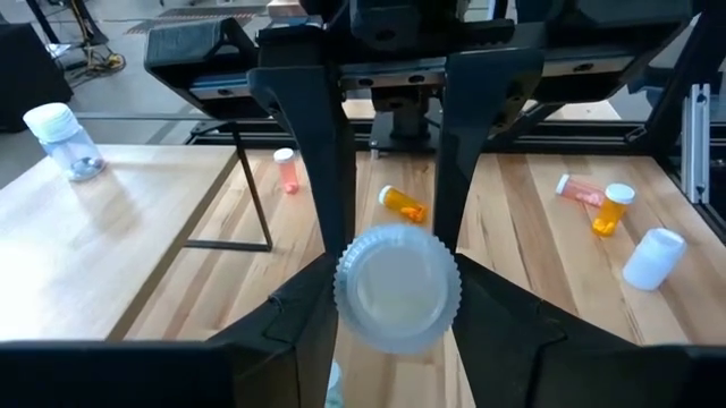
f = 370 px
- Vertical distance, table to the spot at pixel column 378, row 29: 29.6 cm
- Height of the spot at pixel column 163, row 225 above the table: 14.8 cm
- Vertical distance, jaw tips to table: 24.7 cm
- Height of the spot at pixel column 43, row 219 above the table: 14.9 cm
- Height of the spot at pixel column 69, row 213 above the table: 14.9 cm
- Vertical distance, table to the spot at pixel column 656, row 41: 29.0 cm
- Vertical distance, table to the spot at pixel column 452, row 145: 26.1 cm
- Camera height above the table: 33.5 cm
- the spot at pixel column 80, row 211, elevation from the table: 14.9 cm
